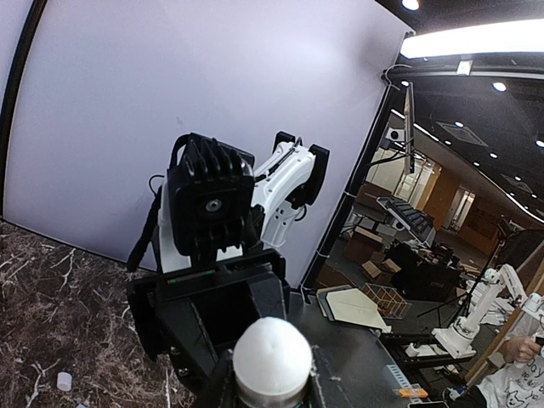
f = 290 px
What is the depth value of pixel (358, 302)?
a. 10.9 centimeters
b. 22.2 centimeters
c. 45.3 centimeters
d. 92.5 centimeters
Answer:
d. 92.5 centimeters
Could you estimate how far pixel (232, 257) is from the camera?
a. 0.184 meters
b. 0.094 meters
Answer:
a. 0.184 meters
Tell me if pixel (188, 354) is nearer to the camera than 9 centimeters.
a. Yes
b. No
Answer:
b. No
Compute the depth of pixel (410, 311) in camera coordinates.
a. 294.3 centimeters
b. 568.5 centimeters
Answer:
a. 294.3 centimeters
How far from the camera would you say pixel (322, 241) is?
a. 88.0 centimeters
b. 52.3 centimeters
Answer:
a. 88.0 centimeters
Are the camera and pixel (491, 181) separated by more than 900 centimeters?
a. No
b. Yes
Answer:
a. No
